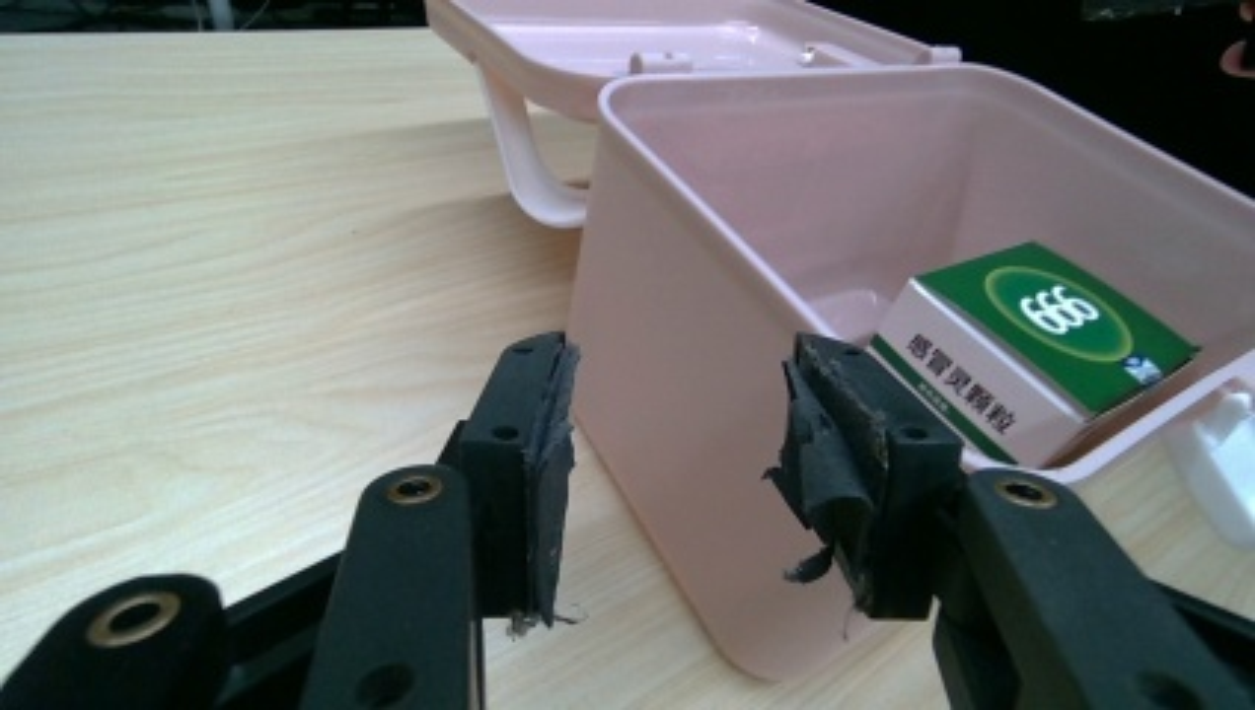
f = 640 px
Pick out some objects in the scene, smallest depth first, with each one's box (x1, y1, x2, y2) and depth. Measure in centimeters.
green medicine box: [870, 243, 1196, 467]; 21.8 cm
white plastic object: [568, 65, 1255, 680]; 25.8 cm

